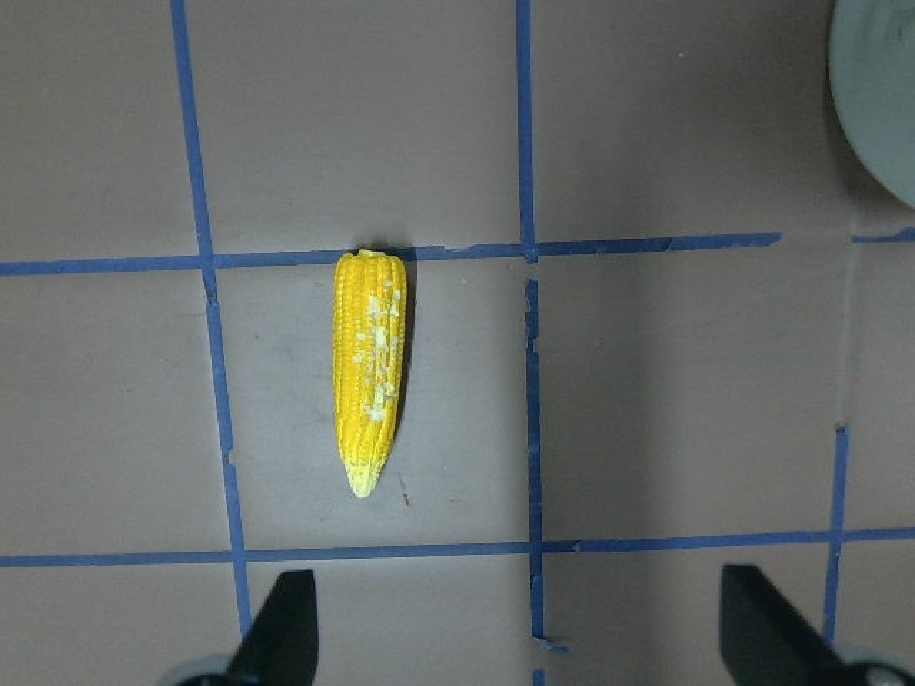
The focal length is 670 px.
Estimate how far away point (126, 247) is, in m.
0.486
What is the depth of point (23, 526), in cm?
53.5
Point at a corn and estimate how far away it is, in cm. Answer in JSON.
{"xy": [369, 279], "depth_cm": 45.2}
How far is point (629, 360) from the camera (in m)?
0.503
